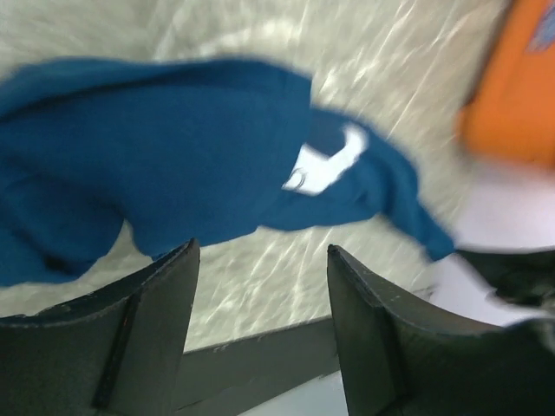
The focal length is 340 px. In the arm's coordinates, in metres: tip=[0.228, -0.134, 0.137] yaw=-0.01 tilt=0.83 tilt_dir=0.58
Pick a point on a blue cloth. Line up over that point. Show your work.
Blue cloth: pixel (230, 158)
Going straight down, the gripper lands at: (144, 173)
Offset right in the image: about 0.040 m
Offset up in the image: about 0.015 m
Image right, in the arm's axes = (cos(yaw), sin(yaw)) = (cos(-0.01), sin(-0.01)) = (1.000, -0.010)
Image up, in the arm's axes = (-sin(yaw), cos(yaw)) = (0.010, 1.000)
Move = offset right * image right + offset up * image up = 0.040 * (1.000, -0.010) + 0.015 * (0.010, 1.000) = (0.040, 0.015) m
Goal = tip + move = (0.228, -0.134) + (0.040, 0.015) = (0.268, -0.119) m
Distance to move = sqrt(0.040^2 + 0.015^2) = 0.043 m
Already lined up (within 0.02 m)? 0.043 >= 0.02, so no
